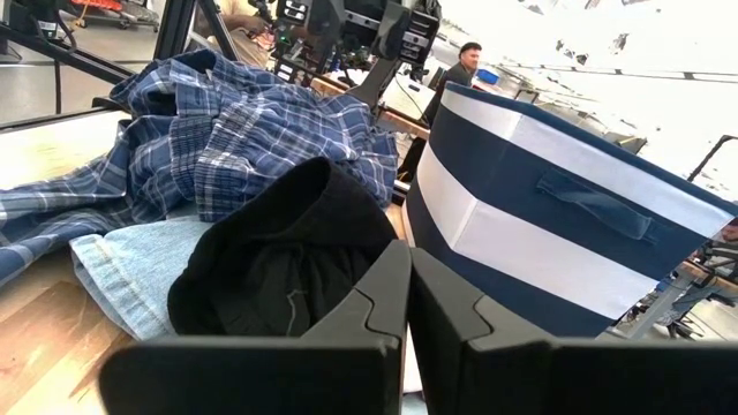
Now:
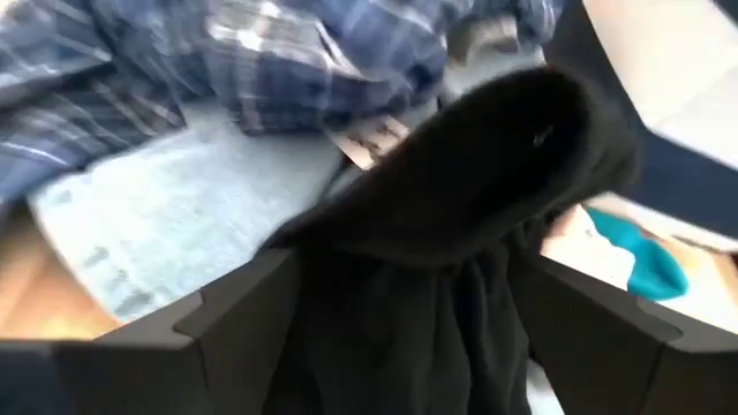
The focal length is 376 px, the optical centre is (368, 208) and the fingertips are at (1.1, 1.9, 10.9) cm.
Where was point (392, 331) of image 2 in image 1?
[261, 279]
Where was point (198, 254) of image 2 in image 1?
[162, 266]
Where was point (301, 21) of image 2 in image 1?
[238, 157]
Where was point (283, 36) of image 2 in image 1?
[229, 161]
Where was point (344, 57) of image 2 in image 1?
[254, 170]
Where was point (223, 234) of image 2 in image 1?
[179, 258]
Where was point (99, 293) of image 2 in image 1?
[97, 278]
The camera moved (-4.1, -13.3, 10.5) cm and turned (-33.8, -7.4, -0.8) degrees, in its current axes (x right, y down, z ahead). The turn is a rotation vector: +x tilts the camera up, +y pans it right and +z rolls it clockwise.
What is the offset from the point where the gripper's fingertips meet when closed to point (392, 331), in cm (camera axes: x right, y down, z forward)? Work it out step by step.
In image 1: (261, 279)
Lens distortion: small
Corrected for the turn = (261, 279) rotated by (33.8, 7.4, 0.8) degrees = (308, 47)
Shift in y = 47 - 331 = -284 px
Pixels from centre = 47 - 208 = -161 px
Depth = (focal length * move down - pixels from centre * move ahead) / shift = (376 * (-13.3) - (-161) * 10.5) / (-284) = (-5000.8 - (-1690.5)) / (-284) = -3310.3 / (-284) = 11.7 cm
Right of the camera = (x - centre x) * depth / focal length = (392 - 368) * 11.7 / 376 = 0.7 cm
Down from the camera = (y - centre y) * depth / focal length = (331 - 208) * 11.7 / 376 = 3.8 cm
From the fingertips = (right, down, depth) - fingertips = (0.7, 3.8, 11.7) - (1.1, 1.9, 10.9) = (-0.4, 1.9, 0.8) cm
Between the fingers? no
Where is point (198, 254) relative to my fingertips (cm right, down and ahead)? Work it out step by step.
In image 1: (162, 266)
Lens distortion: small
Corrected for the turn = (162, 266) rotated by (33.8, 7.4, 0.8) degrees = (208, 33)
Shift in y = 33 - 254 = -221 px
Pixels from centre = 33 - 208 = -175 px
Depth = (focal length * move down - pixels from centre * move ahead) / shift = (376 * (-13.3) - (-175) * 10.5) / (-221) = (-5000.8 - (-1837.5)) / (-221) = -3163.3 / (-221) = 14.3 cm
Right of the camera = (x - centre x) * depth / focal length = (198 - 368) * 14.3 / 376 = -6.5 cm
Down from the camera = (y - centre y) * depth / focal length = (254 - 208) * 14.3 / 376 = 1.7 cm
From the fingertips = (right, down, depth) - fingertips = (-6.5, 1.7, 14.3) - (1.1, 1.9, 10.9) = (-7.6, -0.2, 3.4) cm
Between the fingers? no
